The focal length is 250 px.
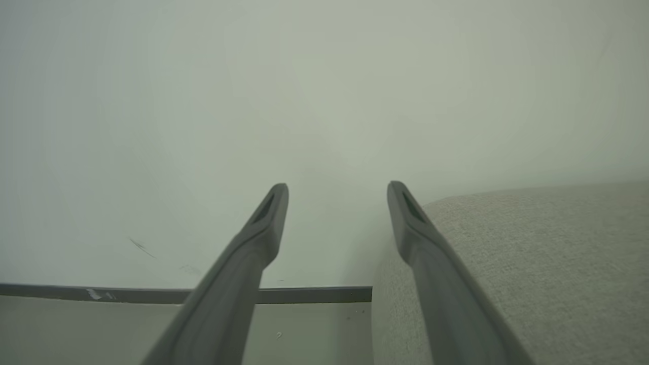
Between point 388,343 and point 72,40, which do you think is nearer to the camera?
point 388,343

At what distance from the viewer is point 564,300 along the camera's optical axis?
14.5 cm

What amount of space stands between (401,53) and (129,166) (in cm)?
44.4

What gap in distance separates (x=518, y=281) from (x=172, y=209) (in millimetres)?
487

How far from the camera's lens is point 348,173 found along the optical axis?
0.386 meters

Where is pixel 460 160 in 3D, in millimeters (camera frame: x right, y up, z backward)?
(198, 30, -364)

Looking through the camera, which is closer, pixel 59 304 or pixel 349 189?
pixel 349 189

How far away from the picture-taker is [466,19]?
0.277 m

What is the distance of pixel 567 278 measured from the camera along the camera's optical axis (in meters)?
0.156

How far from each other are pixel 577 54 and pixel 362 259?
42.9cm

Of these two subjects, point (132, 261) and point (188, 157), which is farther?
point (132, 261)

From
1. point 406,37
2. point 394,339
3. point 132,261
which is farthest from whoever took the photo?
point 132,261

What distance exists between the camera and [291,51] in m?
0.306

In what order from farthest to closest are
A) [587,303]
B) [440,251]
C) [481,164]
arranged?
[481,164], [587,303], [440,251]

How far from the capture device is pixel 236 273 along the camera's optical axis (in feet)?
0.225

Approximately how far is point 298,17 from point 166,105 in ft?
0.717

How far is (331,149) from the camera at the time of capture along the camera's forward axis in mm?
367

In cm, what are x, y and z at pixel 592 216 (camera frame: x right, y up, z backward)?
(22.6, -3.0, -20.1)

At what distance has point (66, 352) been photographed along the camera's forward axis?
1.558ft

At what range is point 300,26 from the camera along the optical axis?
0.956 feet

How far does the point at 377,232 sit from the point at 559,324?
1.019 feet

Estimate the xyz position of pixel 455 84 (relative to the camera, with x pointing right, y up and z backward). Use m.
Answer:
(0.165, 0.122, -0.313)

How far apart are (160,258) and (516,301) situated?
1.920ft
